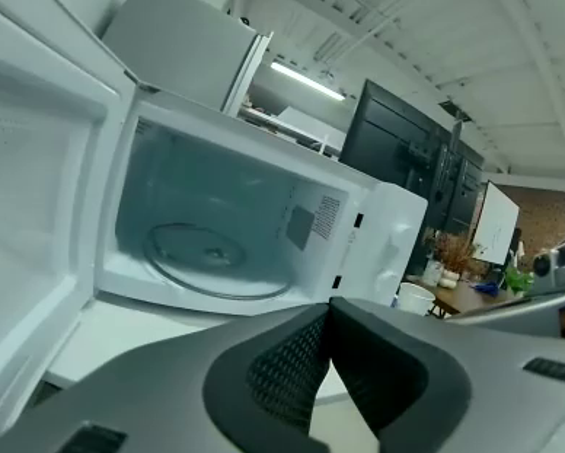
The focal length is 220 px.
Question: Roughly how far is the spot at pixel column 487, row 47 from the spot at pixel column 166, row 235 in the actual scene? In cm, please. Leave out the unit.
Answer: 302.6

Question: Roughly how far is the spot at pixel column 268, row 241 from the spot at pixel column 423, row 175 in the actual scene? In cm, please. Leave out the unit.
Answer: 115.3

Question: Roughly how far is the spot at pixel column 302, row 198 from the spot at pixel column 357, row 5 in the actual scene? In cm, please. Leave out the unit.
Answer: 256.5

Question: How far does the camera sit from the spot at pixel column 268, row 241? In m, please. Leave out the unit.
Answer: 0.548

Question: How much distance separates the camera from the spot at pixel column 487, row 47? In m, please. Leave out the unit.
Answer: 1.184

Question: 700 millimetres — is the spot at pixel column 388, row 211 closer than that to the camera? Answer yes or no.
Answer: yes

